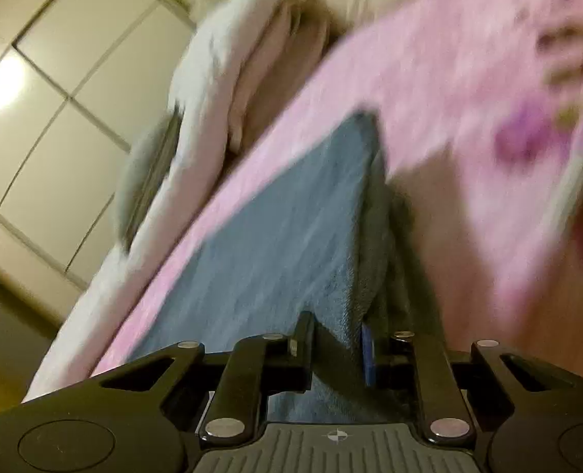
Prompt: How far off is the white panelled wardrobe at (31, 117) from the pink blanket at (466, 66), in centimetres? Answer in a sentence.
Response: The real-world distance between the pink blanket at (466, 66) and the white panelled wardrobe at (31, 117) is approximately 243.7 cm.

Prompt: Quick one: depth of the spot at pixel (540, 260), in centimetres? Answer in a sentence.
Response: The spot at pixel (540, 260) has a depth from the camera of 15.9 cm.

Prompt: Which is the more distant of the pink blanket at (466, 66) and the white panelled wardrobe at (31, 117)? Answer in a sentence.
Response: In this photo, of the pink blanket at (466, 66) and the white panelled wardrobe at (31, 117), the more distant one is the white panelled wardrobe.

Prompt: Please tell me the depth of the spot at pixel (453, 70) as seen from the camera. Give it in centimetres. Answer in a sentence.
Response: Looking through the camera, the spot at pixel (453, 70) is about 33.6 cm away.

